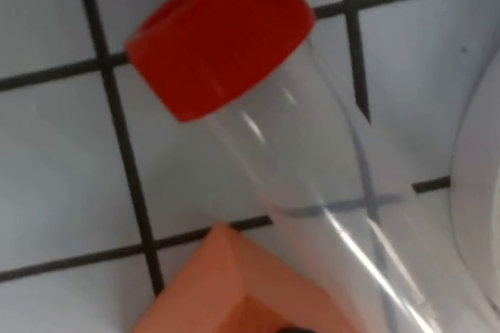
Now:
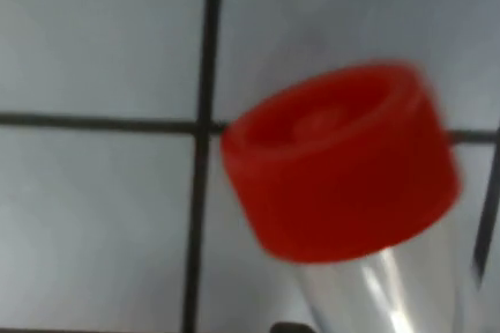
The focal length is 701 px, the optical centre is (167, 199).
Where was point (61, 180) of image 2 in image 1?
[5, 136]
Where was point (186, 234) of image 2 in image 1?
[119, 152]
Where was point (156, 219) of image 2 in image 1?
[91, 147]
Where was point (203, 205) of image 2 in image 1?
[126, 124]
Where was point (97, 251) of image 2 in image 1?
[52, 187]
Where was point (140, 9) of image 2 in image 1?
out of view
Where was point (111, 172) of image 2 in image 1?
[43, 118]
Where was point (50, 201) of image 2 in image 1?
[1, 156]
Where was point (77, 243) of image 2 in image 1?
[34, 184]
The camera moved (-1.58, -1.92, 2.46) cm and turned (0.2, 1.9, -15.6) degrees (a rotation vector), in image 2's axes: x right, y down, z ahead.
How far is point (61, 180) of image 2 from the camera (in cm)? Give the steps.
Same point in image 1: (5, 136)
Lens distortion: small
Without the rotation = (5, 136) rotated by (-0.2, -1.9, 15.6) degrees = (4, 93)
Shift in y = 93 - 180 = -87 px
Pixels from centre = 93 - 199 = -106 px
Depth = (focal length * move down - pixels from centre * move ahead) / shift = (701 * (-1.92) - (-106) * 2.46) / (-87) = (-1345.92 - (-260.76)) / (-87) = -1085.16 / (-87) = 12.5 cm
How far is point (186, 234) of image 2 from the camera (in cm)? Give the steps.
Same point in image 1: (119, 152)
Lens distortion: small
Without the rotation = (119, 152) rotated by (-0.2, -1.9, 15.6) degrees = (110, 140)
Shift in y = 140 - 234 = -94 px
Pixels from centre = 140 - 199 = -59 px
Depth = (focal length * move down - pixels from centre * move ahead) / shift = (701 * (-1.92) - (-59) * 2.46) / (-94) = (-1345.92 - (-145.14)) / (-94) = -1200.78 / (-94) = 12.8 cm
